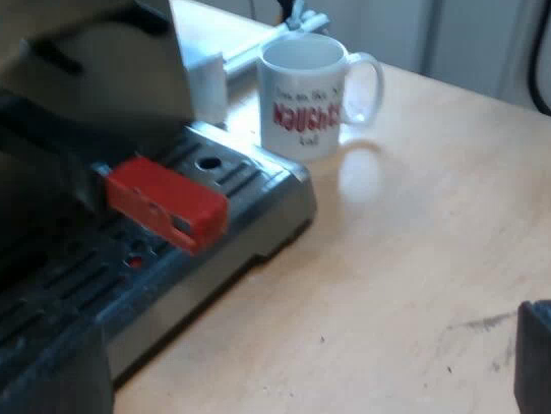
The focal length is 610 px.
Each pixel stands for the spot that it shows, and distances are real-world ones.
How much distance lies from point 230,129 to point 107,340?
1.048ft

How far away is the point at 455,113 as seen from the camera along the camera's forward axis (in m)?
0.661

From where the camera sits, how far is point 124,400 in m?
0.381

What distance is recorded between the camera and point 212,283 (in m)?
0.422

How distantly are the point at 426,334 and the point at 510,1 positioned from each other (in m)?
1.090

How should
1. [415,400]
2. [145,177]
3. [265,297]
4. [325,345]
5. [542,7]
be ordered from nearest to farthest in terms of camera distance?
[145,177], [415,400], [325,345], [265,297], [542,7]

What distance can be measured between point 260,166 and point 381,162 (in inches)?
6.13

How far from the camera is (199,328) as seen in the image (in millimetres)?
425

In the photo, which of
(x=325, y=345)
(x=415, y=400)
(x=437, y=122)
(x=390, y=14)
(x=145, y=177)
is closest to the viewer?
(x=145, y=177)

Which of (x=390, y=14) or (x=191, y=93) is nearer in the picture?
(x=191, y=93)

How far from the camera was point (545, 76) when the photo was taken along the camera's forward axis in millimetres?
1393

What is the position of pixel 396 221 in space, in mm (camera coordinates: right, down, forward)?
(103, 12, 518)

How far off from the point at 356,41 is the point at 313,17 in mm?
878

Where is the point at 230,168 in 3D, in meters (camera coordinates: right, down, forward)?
(-0.035, -0.030, 0.480)

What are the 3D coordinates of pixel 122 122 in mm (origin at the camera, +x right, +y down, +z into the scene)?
(-115, -64, 472)

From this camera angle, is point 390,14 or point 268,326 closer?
point 268,326

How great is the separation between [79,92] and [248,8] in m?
0.822

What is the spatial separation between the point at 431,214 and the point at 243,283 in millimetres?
178

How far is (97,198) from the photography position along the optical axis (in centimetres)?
24.2

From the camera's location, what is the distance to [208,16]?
86.7cm

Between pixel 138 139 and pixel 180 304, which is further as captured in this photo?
pixel 138 139

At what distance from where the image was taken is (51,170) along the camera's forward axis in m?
0.255

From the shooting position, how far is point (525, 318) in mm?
111
